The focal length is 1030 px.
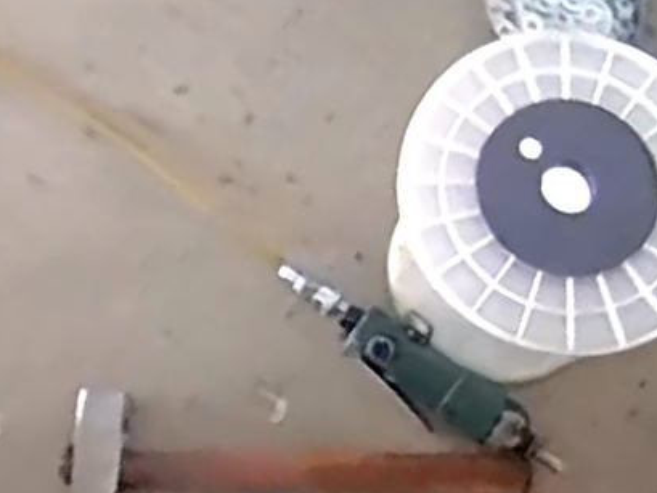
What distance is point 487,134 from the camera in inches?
23.47

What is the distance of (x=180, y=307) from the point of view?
789 mm

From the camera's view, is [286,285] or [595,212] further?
[286,285]

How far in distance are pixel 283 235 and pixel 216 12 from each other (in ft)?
0.67

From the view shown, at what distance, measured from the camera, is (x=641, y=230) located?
0.58 m

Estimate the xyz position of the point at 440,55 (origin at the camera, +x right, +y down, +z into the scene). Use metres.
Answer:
(0.094, -0.160, 0.851)

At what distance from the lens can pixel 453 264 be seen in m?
0.58

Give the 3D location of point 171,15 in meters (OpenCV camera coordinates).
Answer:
(-0.129, -0.190, 0.840)

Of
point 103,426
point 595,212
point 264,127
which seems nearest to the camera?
point 595,212

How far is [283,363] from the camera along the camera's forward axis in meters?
0.78

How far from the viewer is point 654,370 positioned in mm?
764

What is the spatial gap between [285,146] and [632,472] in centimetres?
36.4

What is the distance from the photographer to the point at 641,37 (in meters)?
0.84

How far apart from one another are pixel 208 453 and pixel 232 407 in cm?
3.9

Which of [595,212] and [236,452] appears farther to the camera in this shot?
[236,452]

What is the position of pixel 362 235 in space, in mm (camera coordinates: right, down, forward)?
(27, -9, 799)

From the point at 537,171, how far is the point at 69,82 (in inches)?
16.45

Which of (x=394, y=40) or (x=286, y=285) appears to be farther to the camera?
(x=394, y=40)

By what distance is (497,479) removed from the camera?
2.416ft

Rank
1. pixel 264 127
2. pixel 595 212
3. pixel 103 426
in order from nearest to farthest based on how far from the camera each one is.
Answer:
pixel 595 212 → pixel 103 426 → pixel 264 127

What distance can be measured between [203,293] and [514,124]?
0.994ft

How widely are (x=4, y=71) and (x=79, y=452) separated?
0.31m

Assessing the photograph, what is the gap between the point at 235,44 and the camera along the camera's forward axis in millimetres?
846
